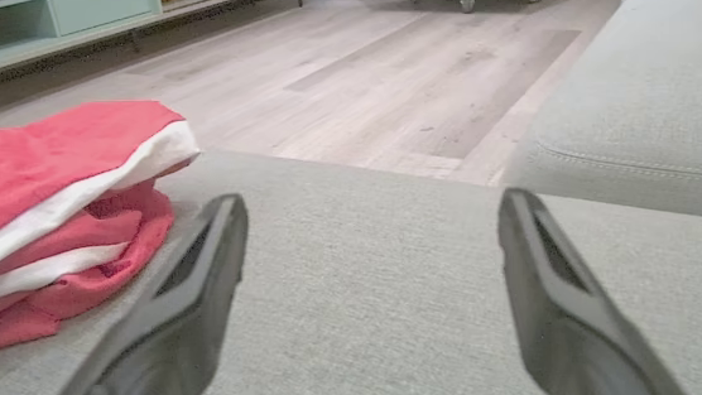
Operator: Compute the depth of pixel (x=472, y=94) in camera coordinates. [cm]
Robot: It's about 171.2 cm away.
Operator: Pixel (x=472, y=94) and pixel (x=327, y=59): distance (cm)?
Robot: It comes to 63.1 cm.
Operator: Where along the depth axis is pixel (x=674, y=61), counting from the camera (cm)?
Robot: 68.1 cm, roughly.
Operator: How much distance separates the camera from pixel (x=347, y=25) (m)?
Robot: About 2.597 m.
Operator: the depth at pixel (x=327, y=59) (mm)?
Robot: Somewhere near 2143 mm.
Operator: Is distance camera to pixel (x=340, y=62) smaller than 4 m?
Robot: yes
